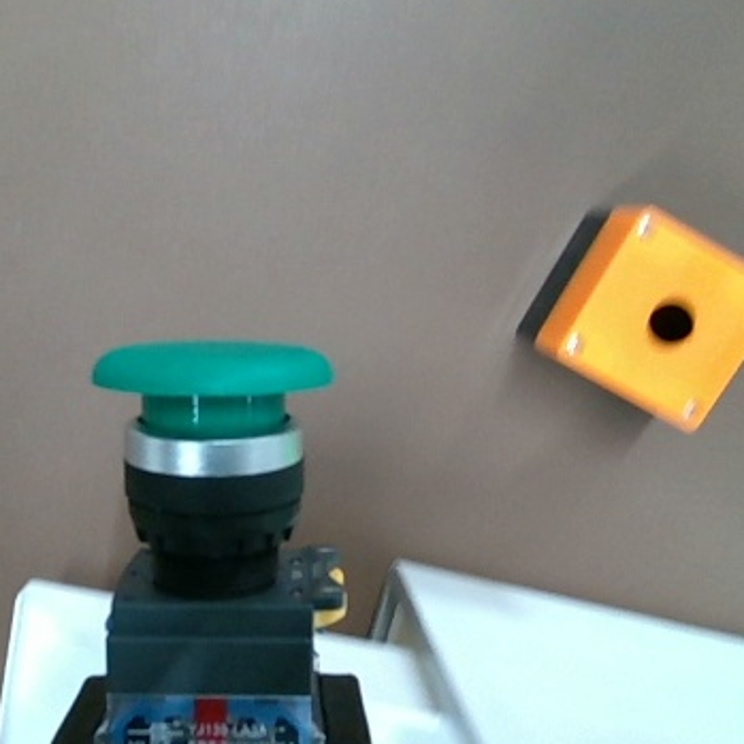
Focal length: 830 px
Input: Check whether the orange box measures more than 6 inches from side to side.
1) No
2) Yes
Output: 1
Input: need width of the green-capped button
Measure in inches.
Output: 0.6 inches
Input: In the real world, how long is the green-capped button?
1) 0.8 inches
2) 1.2 inches
Output: 2
Input: how far away is the orange box from the camera in this shot
1) 24.5 inches
2) 41.4 inches
3) 14.5 inches
4) 8.6 inches
Output: 3
Input: Estimate the camera's range to the green-capped button.
1) 3.3 inches
2) 4.9 inches
Output: 2
